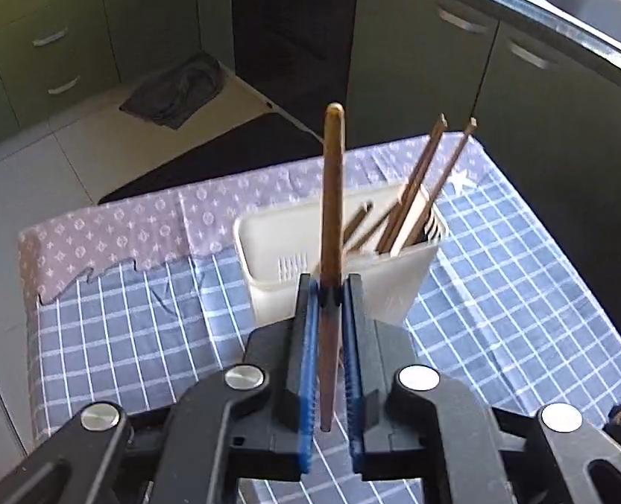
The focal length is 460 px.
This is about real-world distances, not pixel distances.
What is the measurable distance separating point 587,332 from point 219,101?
5.511ft

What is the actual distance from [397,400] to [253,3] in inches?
62.73

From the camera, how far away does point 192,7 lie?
1.695m

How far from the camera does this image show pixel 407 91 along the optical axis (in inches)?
43.92

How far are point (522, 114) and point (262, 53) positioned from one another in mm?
1018

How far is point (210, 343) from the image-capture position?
1.412 ft

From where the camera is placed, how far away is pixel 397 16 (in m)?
0.984

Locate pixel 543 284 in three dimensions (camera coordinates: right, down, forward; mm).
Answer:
(265, 45, 478)

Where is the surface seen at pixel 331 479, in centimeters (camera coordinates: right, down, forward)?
(1.6, 19.7, 36.0)

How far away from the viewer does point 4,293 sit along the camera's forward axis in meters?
1.224

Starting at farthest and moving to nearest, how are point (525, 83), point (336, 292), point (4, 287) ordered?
point (4, 287), point (525, 83), point (336, 292)

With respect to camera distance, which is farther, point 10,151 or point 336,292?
point 10,151

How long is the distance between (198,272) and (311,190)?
6.73 inches

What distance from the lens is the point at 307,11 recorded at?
4.026 ft

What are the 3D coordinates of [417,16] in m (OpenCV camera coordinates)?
(0.249, -0.538, 0.938)

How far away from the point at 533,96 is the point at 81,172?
4.917ft

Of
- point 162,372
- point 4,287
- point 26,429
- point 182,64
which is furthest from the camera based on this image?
point 182,64

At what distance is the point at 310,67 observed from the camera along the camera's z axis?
1.378 m

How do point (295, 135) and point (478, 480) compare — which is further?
point (295, 135)

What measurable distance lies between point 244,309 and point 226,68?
5.701 ft

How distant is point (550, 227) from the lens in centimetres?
98.4

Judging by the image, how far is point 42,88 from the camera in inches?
58.20

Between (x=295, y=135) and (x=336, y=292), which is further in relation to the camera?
(x=295, y=135)
